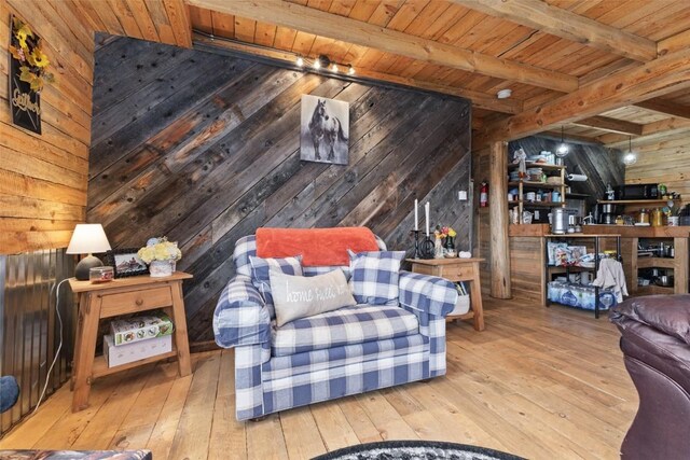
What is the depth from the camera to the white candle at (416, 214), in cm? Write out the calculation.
Edges: (416, 198), (416, 230)
Real span across the view ≈ 31.5 cm
Apparent span = 230 - 198 = 32 px
Focal length ≈ 310 px
Depth = focal length · real span / apparent span = 310 · 31.5 / 32 = 305.2 cm
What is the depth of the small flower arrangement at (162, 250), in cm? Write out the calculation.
Edges: (137, 253), (181, 250)
Real span across the view ≈ 27.4 cm
Apparent span = √((181 - 137)² + (253 - 250)²) = 44 px
Depth = focal length · real span / apparent span = 310 · 27.4 / 44 = 193.0 cm
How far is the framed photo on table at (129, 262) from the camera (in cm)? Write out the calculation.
Edges: (106, 265), (147, 265)
Real span across the view ≈ 26.6 cm
Apparent span = 147 - 106 = 41 px
Depth = focal length · real span / apparent span = 310 · 26.6 / 41 = 201.1 cm
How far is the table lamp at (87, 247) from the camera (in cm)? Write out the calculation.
Edges: (87, 223), (87, 280)
Real span across the view ≈ 32.6 cm
Apparent span = 280 - 223 = 57 px
Depth = focal length · real span / apparent span = 310 · 32.6 / 57 = 177.3 cm
